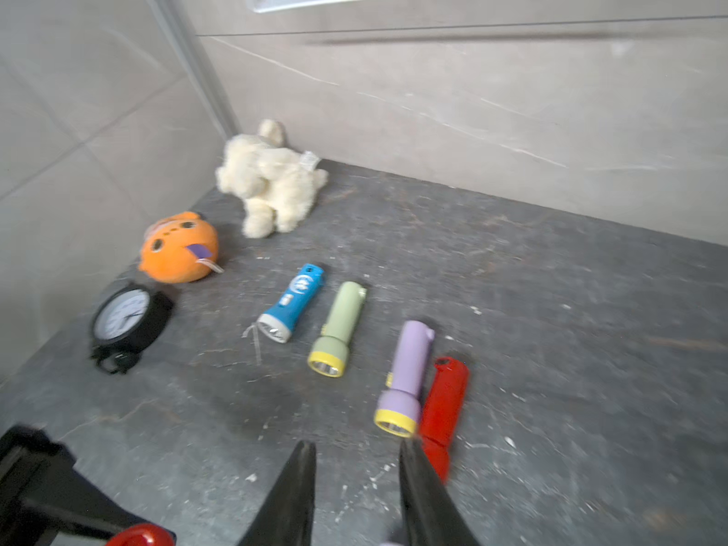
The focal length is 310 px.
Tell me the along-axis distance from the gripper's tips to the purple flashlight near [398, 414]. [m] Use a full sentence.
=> For the fingertips to be even with the purple flashlight near [398, 414], the arm must advance 0.163 meters.
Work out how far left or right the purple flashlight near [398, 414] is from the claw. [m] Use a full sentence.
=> In the left-right direction, the purple flashlight near [398, 414] is displaced from the claw by 0.035 meters to the right.
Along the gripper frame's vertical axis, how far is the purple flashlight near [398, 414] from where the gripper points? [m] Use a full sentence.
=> The TCP, moving up or down in the gripper frame to center on the purple flashlight near [398, 414], needs to go 0.173 meters down.
